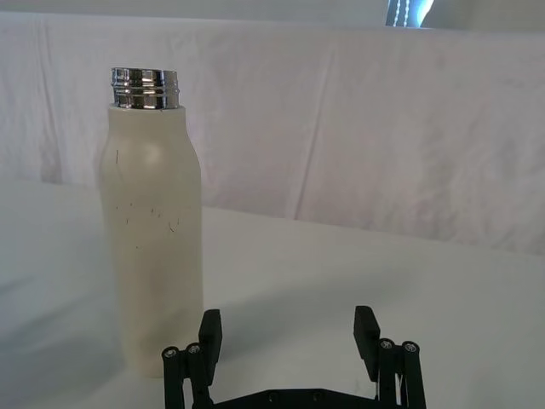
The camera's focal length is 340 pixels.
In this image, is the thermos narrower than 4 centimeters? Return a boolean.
False
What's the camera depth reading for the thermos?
21.3 centimeters from the camera.
